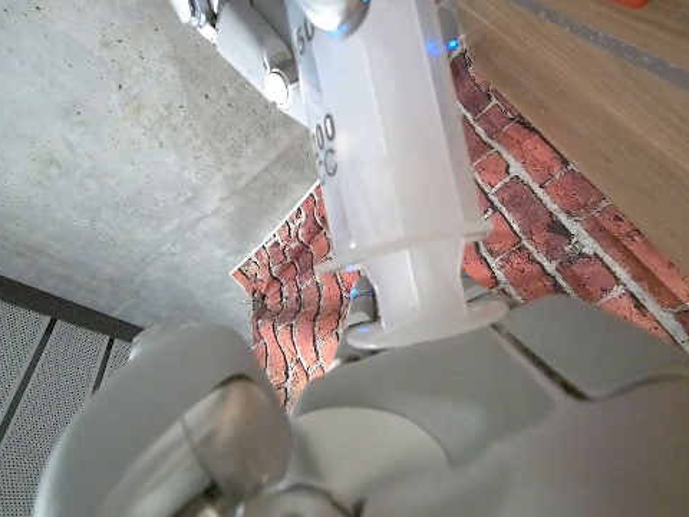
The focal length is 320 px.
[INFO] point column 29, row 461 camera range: 93.6 cm.
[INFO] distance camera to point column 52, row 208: 93.6 cm.
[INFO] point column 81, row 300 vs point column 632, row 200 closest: Point column 632, row 200.
